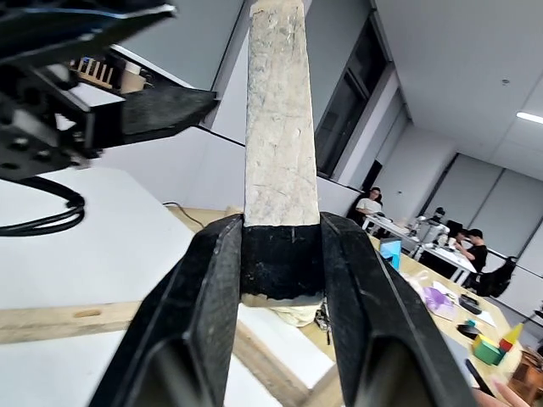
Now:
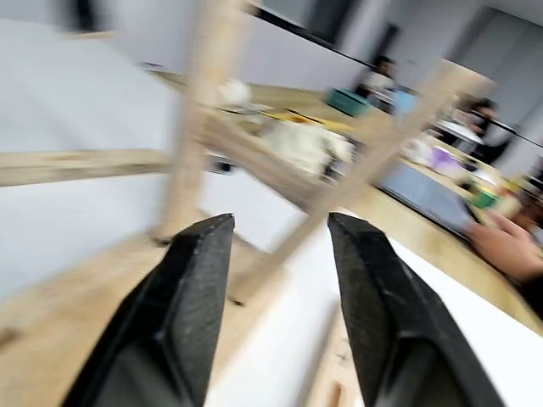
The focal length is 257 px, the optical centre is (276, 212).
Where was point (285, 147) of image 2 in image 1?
hidden
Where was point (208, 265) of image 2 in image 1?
on the gripper
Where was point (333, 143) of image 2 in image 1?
hidden
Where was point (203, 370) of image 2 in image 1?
on the gripper
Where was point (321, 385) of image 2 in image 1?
out of view
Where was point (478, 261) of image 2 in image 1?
out of view
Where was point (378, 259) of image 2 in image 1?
on the gripper
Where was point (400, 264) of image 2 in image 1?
on the gripper
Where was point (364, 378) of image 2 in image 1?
on the gripper
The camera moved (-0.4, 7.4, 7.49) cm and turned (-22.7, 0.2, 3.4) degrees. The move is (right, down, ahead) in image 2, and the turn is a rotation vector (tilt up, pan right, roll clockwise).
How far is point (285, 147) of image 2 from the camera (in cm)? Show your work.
Match in image 1: hidden, so can't triangulate
Depth by eye: about 48.6 cm
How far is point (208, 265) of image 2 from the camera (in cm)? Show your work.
Match in image 1: it moves with the camera, so can't triangulate
Depth by eye: about 7.2 cm
